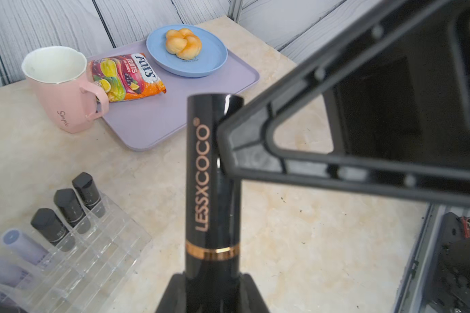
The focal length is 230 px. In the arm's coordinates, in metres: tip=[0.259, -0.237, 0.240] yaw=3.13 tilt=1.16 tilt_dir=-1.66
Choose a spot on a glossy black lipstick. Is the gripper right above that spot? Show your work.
Glossy black lipstick: at (211, 198)
Going straight down, the gripper lands at: (204, 279)
Error right in the picture ≈ -0.004 m
Error up in the picture ≈ 0.014 m
Picture right, in the arm's axes = (cos(yaw), sin(yaw)) = (cos(3.13), sin(3.13)) = (-1.000, 0.012)
Picture up, in the arm's axes = (-sin(yaw), cos(yaw)) = (-0.012, -1.000)
Move = error right × picture right + error up × picture up = -0.004 × (-1.000, 0.012) + 0.014 × (-0.012, -1.000) = (0.004, -0.014) m
Target = tip + move = (0.259, -0.237) + (0.004, -0.014) = (0.263, -0.251) m
Distance to move = √(0.004² + (-0.014)²) = 0.015 m
Lined up (within 0.02 m)? 0.015 < 0.02, so yes
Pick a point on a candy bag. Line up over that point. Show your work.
Candy bag: at (127, 76)
Going straight down, the gripper lands at: (204, 279)
Error right in the picture ≈ -0.117 m
Error up in the picture ≈ 0.358 m
Picture right, in the arm's axes = (cos(yaw), sin(yaw)) = (cos(3.13), sin(3.13)) = (-1.000, 0.012)
Picture up, in the arm's axes = (-sin(yaw), cos(yaw)) = (-0.012, -1.000)
Move = error right × picture right + error up × picture up = -0.117 × (-1.000, 0.012) + 0.358 × (-0.012, -1.000) = (0.113, -0.359) m
Target = tip + move = (0.259, -0.237) + (0.113, -0.359) = (0.372, -0.596) m
Distance to move = √(0.113² + (-0.359)²) = 0.376 m
Lined up already (within 0.02 m)? 0.376 ≥ 0.02, so no
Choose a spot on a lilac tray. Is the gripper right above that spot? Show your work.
Lilac tray: at (169, 110)
Going straight down, the gripper lands at: (204, 279)
Error right in the picture ≈ -0.031 m
Error up in the picture ≈ 0.321 m
Picture right, in the arm's axes = (cos(yaw), sin(yaw)) = (cos(3.13), sin(3.13)) = (-1.000, 0.012)
Picture up, in the arm's axes = (-sin(yaw), cos(yaw)) = (-0.012, -1.000)
Move = error right × picture right + error up × picture up = -0.031 × (-1.000, 0.012) + 0.321 × (-0.012, -1.000) = (0.027, -0.321) m
Target = tip + move = (0.259, -0.237) + (0.027, -0.321) = (0.286, -0.558) m
Distance to move = √(0.027² + (-0.321)²) = 0.322 m
Lined up (within 0.02 m)? 0.322 ≥ 0.02, so no
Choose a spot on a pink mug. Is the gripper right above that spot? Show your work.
Pink mug: at (59, 92)
Going straight down, the gripper lands at: (204, 279)
Error right in the picture ≈ -0.181 m
Error up in the picture ≈ 0.238 m
Picture right, in the arm's axes = (cos(yaw), sin(yaw)) = (cos(3.13), sin(3.13)) = (-1.000, 0.012)
Picture up, in the arm's axes = (-sin(yaw), cos(yaw)) = (-0.012, -1.000)
Move = error right × picture right + error up × picture up = -0.181 × (-1.000, 0.012) + 0.238 × (-0.012, -1.000) = (0.178, -0.240) m
Target = tip + move = (0.259, -0.237) + (0.178, -0.240) = (0.437, -0.477) m
Distance to move = √(0.178² + (-0.240)²) = 0.299 m
Lined up (within 0.02 m)? 0.299 ≥ 0.02, so no
